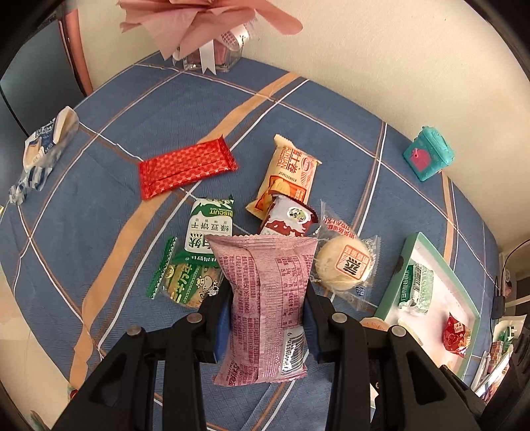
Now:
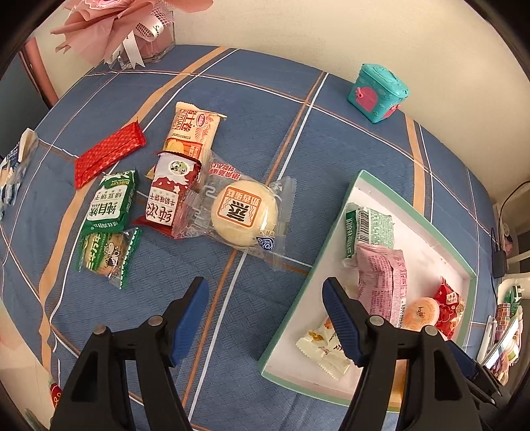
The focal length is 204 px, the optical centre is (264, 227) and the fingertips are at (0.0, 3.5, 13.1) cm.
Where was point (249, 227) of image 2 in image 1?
[357, 279]
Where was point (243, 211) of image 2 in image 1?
[356, 267]
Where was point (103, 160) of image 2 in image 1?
[183, 175]
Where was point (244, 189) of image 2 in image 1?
[359, 249]
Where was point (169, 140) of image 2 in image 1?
[275, 178]
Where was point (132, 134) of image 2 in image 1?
[219, 154]
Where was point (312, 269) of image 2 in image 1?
[378, 310]
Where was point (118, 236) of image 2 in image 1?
[216, 271]
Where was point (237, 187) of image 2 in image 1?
[353, 246]
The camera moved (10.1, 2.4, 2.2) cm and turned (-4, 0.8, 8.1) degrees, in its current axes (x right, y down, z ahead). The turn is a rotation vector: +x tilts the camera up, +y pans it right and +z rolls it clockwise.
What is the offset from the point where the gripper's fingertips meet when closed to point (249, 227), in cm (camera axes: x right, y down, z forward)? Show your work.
Same point in image 1: (357, 279)
Lens distortion: too large to triangulate
Estimated depth: about 15.2 cm
Right of the camera = (x - centre x) * depth / focal length = (249 - 264) * 15.2 / 204 = -1.1 cm
Down from the camera = (y - centre y) * depth / focal length = (227 - 227) * 15.2 / 204 = 0.0 cm
From the fingertips = (right, down, depth) - fingertips = (-1.1, 0.0, 15.2) - (0.0, 3.5, 13.1) = (-1.1, -3.5, 2.1) cm
Between the fingers? no
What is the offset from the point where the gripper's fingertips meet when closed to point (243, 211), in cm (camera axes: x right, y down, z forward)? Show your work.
Same point in image 1: (356, 267)
Lens distortion: too large to triangulate
Estimated depth: about 15.2 cm
Right of the camera = (x - centre x) * depth / focal length = (243 - 264) * 15.2 / 204 = -1.6 cm
Down from the camera = (y - centre y) * depth / focal length = (211 - 227) * 15.2 / 204 = -1.2 cm
From the fingertips = (right, down, depth) - fingertips = (-1.6, -1.2, 15.2) - (0.0, 3.5, 13.1) = (-1.6, -4.7, 2.1) cm
Between the fingers? no
